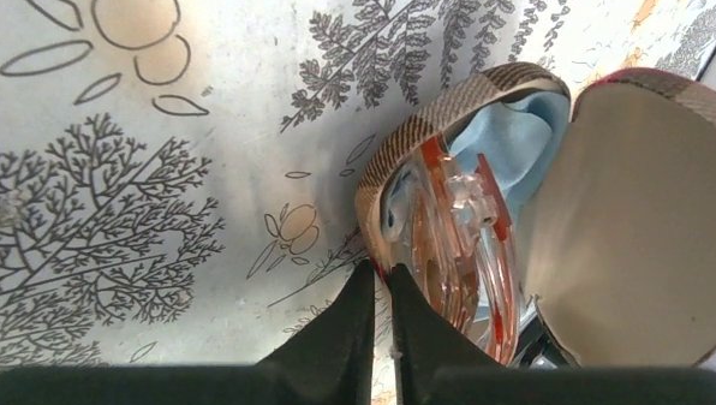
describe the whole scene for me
The view looks down at a pale surface covered in dark leafy prints and some orange berry-like shapes. On the right, a plaid case with a beige lining lies open, with reddish clear-framed glasses and a light blue cloth inside. Dark gripper fingers reach in from the bottom edge.
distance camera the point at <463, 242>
12.9 cm
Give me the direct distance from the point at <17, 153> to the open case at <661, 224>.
14.0 cm
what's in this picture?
An open plaid case holding glasses and a blue cloth sits on a white surface printed with plant drawings, with dark gripper fingers in front.
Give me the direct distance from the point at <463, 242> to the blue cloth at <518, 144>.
3.2 cm
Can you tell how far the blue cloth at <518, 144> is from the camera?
13.8 cm
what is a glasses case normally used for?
It stores eyeglasses and protects them from scratches and damage.
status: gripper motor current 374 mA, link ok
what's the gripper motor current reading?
374 mA
